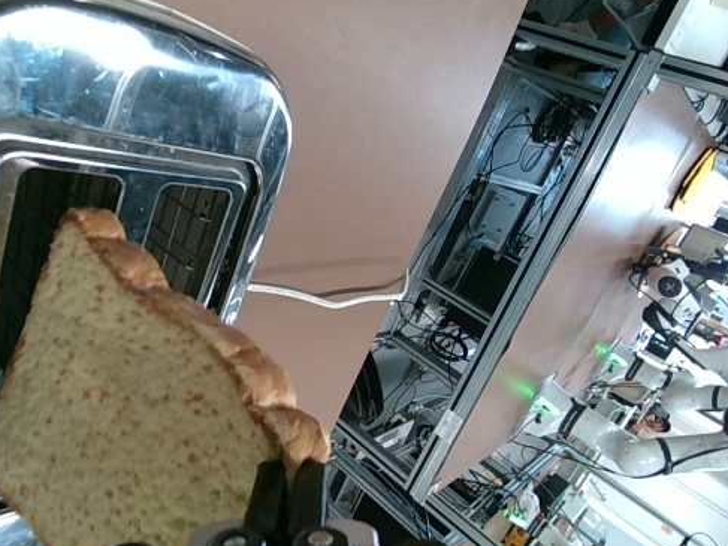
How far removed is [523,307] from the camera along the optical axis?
1.34m

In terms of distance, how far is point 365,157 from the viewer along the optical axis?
1.982 ft

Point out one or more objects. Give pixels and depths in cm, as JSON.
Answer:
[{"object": "chrome-topped cream toaster", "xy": [73, 147], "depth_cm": 17.8}, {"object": "brown speckled bread slice", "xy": [124, 400], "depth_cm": 18.0}]

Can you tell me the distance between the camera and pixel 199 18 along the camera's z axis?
38.8cm

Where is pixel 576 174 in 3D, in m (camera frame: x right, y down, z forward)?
(0.453, -0.211, 1.267)

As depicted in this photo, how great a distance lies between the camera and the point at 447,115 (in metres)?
0.68

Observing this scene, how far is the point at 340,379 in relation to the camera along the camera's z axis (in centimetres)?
80.9

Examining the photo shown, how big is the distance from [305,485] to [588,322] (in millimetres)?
1960

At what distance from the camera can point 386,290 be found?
785 millimetres

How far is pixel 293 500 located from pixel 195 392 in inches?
1.96

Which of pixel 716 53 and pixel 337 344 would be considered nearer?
pixel 337 344

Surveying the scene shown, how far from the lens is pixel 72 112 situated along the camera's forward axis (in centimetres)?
17.2

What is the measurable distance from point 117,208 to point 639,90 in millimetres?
1241

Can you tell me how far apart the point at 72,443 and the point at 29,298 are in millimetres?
54

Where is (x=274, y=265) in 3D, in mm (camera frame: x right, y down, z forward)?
(-91, -7, 580)

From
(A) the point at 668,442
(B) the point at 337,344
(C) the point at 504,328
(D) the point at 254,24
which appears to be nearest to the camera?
(D) the point at 254,24

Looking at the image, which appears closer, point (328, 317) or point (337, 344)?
point (328, 317)

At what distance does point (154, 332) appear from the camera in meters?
0.18
